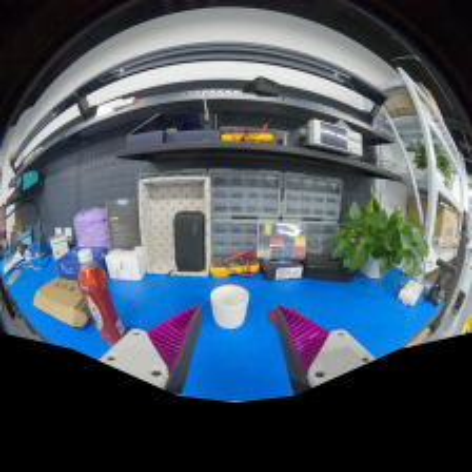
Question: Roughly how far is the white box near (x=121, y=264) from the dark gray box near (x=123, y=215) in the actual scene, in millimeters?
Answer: roughly 185mm

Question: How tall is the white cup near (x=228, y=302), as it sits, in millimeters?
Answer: roughly 86mm

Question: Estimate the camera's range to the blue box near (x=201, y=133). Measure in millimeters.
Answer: roughly 570mm

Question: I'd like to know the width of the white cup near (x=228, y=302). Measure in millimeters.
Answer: roughly 72mm

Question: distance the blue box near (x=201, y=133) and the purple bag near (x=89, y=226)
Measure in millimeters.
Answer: roughly 588mm

